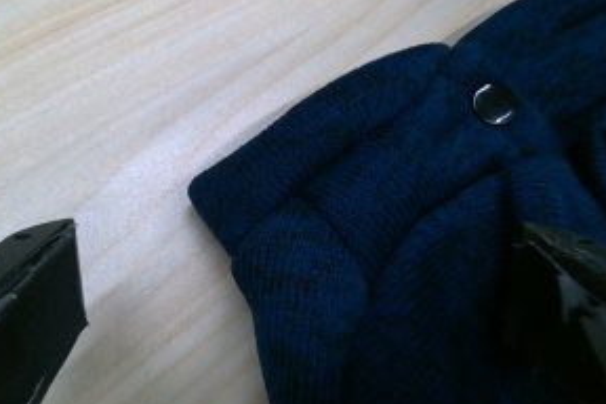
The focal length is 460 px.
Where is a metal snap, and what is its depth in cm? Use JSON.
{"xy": [491, 104], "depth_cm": 10.9}
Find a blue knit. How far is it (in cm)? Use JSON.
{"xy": [394, 238], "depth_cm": 9.6}
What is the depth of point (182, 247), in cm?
12.5
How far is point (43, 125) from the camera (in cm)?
13.1
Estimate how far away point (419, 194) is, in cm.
9.8
